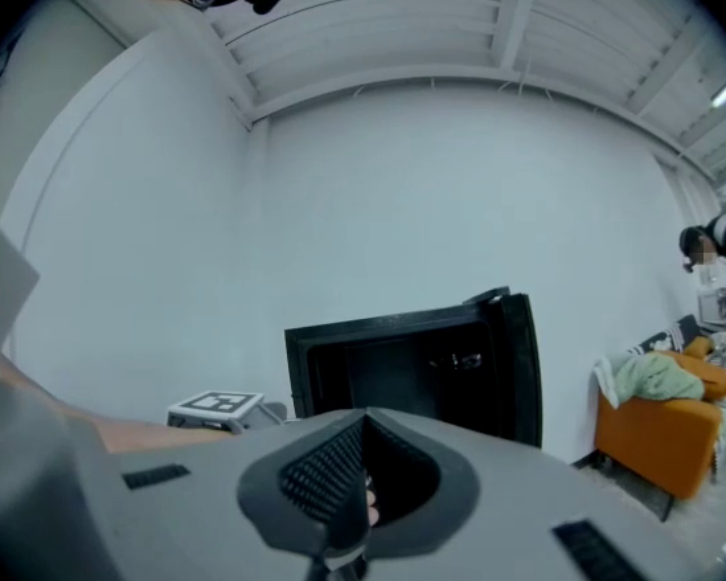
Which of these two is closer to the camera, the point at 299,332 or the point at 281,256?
the point at 299,332

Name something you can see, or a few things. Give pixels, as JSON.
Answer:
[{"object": "orange sofa", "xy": [663, 437]}]

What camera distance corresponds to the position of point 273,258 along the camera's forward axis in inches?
39.74

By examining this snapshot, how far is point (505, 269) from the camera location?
823 mm

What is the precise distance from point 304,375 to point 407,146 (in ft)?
4.19

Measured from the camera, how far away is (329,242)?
0.98 metres

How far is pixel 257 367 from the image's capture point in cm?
91.0

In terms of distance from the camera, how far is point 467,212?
901 millimetres

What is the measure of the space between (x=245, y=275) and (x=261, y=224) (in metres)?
0.31

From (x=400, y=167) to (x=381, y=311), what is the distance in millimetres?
794

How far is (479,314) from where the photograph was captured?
1.018 feet

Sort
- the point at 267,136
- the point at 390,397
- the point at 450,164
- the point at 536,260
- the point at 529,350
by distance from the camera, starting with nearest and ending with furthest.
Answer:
the point at 529,350, the point at 390,397, the point at 536,260, the point at 450,164, the point at 267,136

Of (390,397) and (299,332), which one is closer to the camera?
(299,332)

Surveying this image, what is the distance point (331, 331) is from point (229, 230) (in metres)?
1.06

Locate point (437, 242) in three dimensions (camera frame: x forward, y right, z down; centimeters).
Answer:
(89.6, 34.6, -22.7)

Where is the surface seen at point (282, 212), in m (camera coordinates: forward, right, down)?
(1.059, -0.454, -0.444)

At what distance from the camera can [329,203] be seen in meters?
1.02

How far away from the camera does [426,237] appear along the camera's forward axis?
0.91 m
